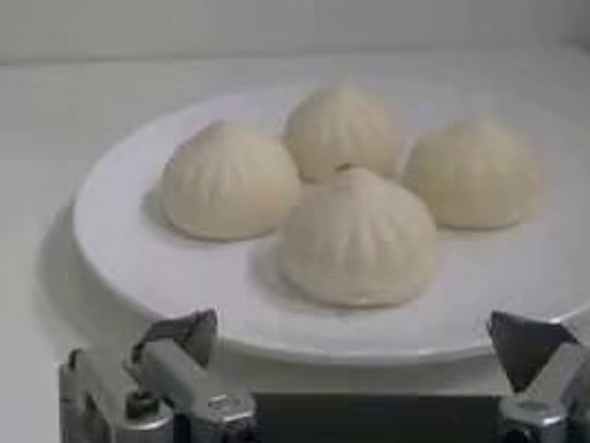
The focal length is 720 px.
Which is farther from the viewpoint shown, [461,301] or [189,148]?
[189,148]

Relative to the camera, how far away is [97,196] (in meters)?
0.415

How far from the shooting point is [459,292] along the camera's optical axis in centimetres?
35.3

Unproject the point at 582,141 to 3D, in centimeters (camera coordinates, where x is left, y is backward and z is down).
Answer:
(-18.5, -45.1, -5.1)

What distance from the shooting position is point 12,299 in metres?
0.371

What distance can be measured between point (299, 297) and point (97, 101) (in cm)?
33.8

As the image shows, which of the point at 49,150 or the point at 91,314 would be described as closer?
the point at 91,314

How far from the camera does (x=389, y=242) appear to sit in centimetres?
32.6

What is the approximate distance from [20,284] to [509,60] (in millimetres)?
509

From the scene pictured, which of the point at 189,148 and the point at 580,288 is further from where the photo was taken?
the point at 189,148

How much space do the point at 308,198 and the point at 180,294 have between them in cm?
7.7

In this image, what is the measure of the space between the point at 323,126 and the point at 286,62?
280 mm

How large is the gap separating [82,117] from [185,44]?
6.47 inches

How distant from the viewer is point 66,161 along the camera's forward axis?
51.2 centimetres

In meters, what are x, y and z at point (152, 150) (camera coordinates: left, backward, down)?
(0.090, -0.458, -0.046)

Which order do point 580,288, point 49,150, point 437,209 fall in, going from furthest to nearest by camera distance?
point 49,150
point 437,209
point 580,288

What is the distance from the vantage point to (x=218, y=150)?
0.386 meters

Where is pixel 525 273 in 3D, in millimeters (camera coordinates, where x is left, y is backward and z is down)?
(-117, -364, 26)

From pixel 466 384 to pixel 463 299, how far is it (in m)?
0.058

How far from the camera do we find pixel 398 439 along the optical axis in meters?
0.152

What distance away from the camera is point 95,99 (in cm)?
61.6

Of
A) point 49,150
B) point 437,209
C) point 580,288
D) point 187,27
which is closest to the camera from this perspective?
point 580,288

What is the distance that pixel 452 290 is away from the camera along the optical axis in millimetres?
355
